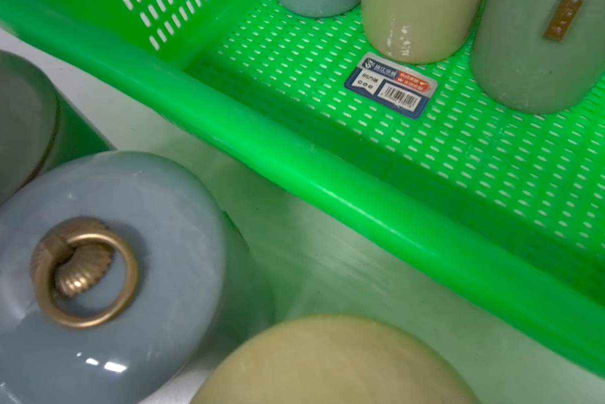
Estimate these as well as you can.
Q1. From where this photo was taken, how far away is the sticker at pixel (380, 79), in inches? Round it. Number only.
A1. 9

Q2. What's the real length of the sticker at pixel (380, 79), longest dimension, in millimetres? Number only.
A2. 54

